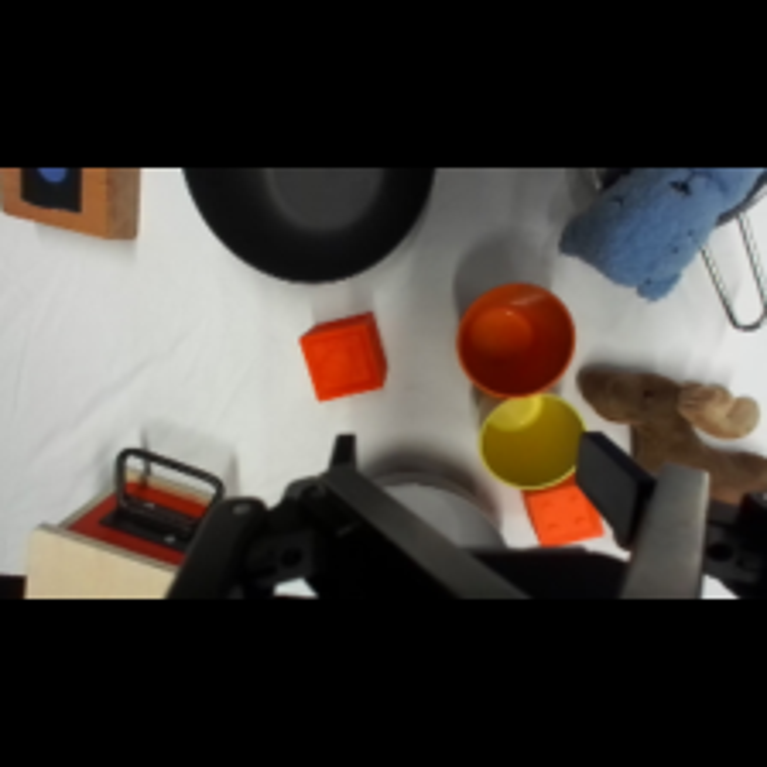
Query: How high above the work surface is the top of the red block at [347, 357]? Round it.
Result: Its top is 5 centimeters up.
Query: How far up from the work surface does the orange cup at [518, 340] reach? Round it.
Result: It's 8 centimeters tall.
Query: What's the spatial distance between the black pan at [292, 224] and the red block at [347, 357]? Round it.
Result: Somewhere around 12 centimeters.
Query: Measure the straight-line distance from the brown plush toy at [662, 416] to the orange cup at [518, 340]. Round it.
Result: roughly 13 centimeters
